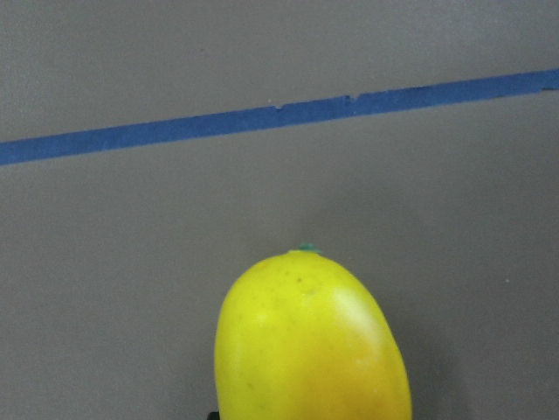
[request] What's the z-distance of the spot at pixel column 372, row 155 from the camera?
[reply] 17.6 cm.
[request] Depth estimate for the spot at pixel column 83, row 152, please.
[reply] The camera is 17.4 cm from the spot at pixel column 83, row 152.
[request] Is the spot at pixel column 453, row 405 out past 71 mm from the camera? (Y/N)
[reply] Y
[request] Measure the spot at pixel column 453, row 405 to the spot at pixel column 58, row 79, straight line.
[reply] My estimate is 21.7 cm.
